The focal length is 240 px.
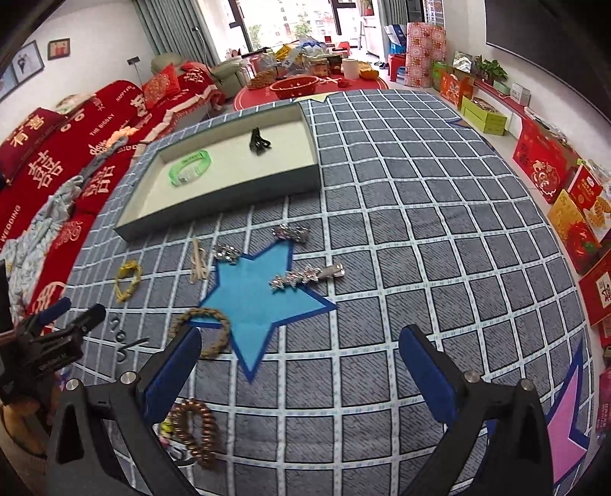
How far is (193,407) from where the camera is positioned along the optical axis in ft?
0.473

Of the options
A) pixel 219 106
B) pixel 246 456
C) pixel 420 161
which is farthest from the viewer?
pixel 219 106

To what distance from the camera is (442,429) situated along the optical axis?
10.8cm

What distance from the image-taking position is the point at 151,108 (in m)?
1.480

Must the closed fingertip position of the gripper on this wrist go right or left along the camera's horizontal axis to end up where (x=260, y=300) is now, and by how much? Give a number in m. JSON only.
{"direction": "left", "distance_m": 0.033}

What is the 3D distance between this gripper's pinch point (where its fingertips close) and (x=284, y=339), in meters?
0.049

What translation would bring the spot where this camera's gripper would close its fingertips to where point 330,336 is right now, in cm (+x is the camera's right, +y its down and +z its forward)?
(2.2, 1.9, 3.6)

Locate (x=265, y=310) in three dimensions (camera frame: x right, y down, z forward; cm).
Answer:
(-2.7, 4.1, 18.7)

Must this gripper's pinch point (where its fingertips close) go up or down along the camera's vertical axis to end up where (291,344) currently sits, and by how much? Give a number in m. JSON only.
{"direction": "down", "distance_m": 0.026}

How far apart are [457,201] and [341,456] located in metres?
0.258

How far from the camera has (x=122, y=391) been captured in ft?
0.173

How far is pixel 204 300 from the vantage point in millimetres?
203

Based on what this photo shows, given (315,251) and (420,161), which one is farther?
(420,161)

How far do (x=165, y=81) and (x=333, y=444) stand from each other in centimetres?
246.4

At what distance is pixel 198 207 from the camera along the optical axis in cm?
24.7

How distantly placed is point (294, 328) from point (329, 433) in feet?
0.276

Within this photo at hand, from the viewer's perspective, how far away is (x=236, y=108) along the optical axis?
0.812 m

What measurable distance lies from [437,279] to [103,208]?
59.6cm

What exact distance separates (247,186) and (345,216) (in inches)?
4.12

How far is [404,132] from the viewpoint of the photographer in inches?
11.36

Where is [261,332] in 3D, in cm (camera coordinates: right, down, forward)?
(-3.0, 5.7, 17.7)

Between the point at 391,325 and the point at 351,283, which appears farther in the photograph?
the point at 351,283

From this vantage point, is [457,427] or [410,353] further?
[410,353]

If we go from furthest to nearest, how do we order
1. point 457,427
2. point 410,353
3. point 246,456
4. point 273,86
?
point 273,86 > point 246,456 > point 410,353 > point 457,427

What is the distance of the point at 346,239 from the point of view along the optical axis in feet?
0.680

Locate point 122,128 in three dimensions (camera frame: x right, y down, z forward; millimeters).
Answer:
(-1391, -1044, 1231)

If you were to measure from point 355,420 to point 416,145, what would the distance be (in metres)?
0.324
